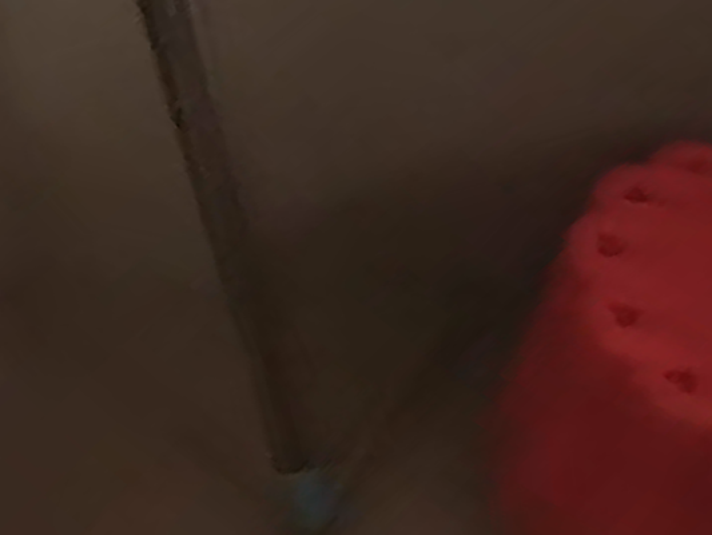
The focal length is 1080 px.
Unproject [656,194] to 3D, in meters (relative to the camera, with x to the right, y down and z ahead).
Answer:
(0.190, -0.046, 0.687)

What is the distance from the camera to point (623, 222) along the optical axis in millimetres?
662

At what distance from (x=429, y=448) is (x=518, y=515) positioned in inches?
3.53

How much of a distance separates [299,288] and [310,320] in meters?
0.030

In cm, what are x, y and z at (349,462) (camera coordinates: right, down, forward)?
(-0.6, 15.9, 88.2)

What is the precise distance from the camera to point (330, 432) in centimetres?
87.7

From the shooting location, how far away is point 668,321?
24.50 inches

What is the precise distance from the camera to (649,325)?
2.035 feet

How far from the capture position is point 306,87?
0.711m

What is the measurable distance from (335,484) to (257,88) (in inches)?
13.60

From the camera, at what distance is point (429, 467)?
2.895 ft

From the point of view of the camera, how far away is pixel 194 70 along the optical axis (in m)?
0.524

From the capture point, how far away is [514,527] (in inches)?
34.49

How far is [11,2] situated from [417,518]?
1.674ft

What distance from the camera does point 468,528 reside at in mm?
885

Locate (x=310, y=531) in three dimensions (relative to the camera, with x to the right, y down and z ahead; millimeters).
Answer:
(-38, 220, 895)
